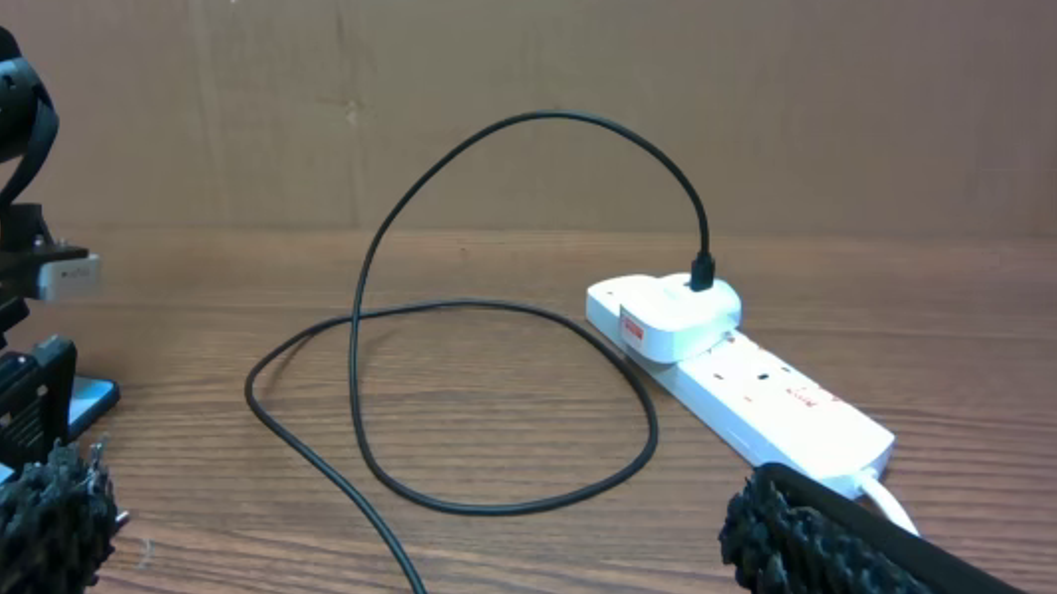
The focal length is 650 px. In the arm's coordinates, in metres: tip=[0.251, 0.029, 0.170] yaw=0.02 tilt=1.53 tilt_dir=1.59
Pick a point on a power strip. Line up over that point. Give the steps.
Power strip: pixel (779, 418)
Going straight down, the gripper lands: below the image
Gap right in the image ≈ 0.171 m
Gap up in the image ≈ 0.194 m
Image right, in the arm's axes = (cos(yaw), sin(yaw)) = (cos(0.02), sin(0.02)) = (1.000, 0.020)
Image up, in the arm's axes = (-sin(yaw), cos(yaw)) = (-0.020, 1.000)
Move = gap right × image right + gap up × image up = 0.171 × (1.000, 0.020) + 0.194 × (-0.020, 1.000) = (0.167, 0.197) m
Target = tip + move = (0.251, 0.029) + (0.167, 0.197) = (0.418, 0.226) m
Distance to move = √(0.167² + 0.197²) = 0.258 m
Lined up before moving (within 0.02 m)? 0.258 ≥ 0.02, so no
